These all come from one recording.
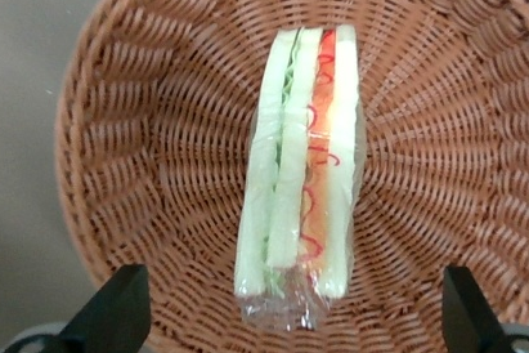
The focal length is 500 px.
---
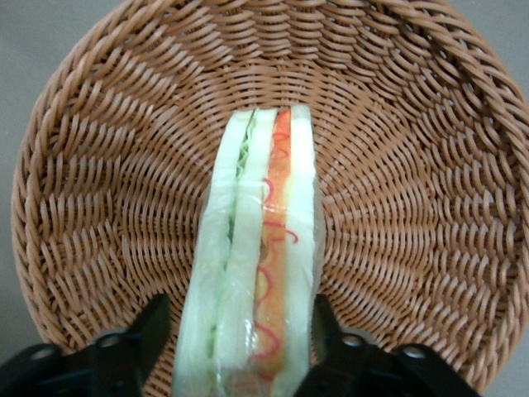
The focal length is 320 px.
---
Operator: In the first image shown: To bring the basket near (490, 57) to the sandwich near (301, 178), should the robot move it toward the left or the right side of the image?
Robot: left
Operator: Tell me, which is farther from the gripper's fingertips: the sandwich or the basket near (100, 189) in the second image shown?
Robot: the basket
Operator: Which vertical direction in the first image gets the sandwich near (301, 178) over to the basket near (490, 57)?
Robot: up
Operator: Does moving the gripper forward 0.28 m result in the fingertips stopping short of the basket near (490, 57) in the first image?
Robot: no
